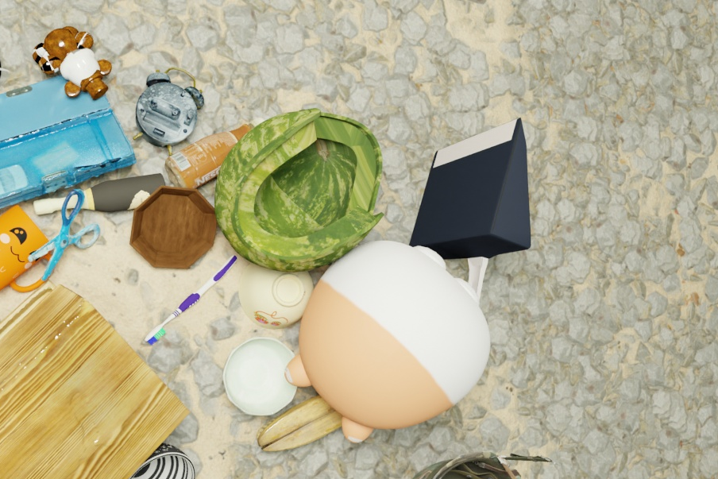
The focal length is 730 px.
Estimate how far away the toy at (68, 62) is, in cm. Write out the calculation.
Edges: (48, 33), (106, 91)
True span ≈ 11.5 cm
Span in the image = sqrt((106 - 48)^2 + (91 - 33)^2) = 82 px
Depth = focal length * true span / span in the image = 730 * 11.5 / 82 = 102.4 cm
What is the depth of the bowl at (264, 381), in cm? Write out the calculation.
Edges: (259, 337), (259, 416)
True span ≈ 11.8 cm
Span in the image = 416 - 337 = 79 px
Depth = focal length * true span / span in the image = 730 * 11.8 / 79 = 109.0 cm
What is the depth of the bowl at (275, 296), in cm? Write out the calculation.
Edges: (238, 287), (313, 287)
True span ≈ 11.4 cm
Span in the image = 313 - 238 = 75 px
Depth = focal length * true span / span in the image = 730 * 11.4 / 75 = 111.0 cm
